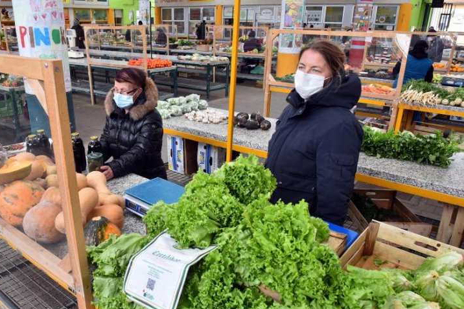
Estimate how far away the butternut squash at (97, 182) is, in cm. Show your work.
Edges: (93, 171), (101, 193)
True span ≈ 14.4 cm
Span in the image = √((101 − 93)² + (193 − 171)²) = 23 px
Focal length ≈ 380 px
Distance from the camera = focal length × true span / span in the image = 380 × 14.4 / 23 = 237.9 cm
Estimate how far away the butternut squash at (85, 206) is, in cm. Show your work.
Edges: (96, 191), (59, 231)
True span ≈ 28.8 cm
Span in the image = √((96 − 59)² + (231 − 191)²) = 54 px
Distance from the camera = focal length × true span / span in the image = 380 × 28.8 / 54 = 202.7 cm
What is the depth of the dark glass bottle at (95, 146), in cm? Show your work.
Edges: (94, 135), (94, 152)
True span ≈ 13.5 cm
Span in the image = 152 − 135 = 17 px
Distance from the camera = focal length × true span / span in the image = 380 × 13.5 / 17 = 301.8 cm
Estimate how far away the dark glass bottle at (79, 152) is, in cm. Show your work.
Edges: (76, 132), (81, 173)
True span ≈ 30.9 cm
Span in the image = √((81 − 76)² + (173 − 132)²) = 41 px
Distance from the camera = focal length × true span / span in the image = 380 × 30.9 / 41 = 286.4 cm
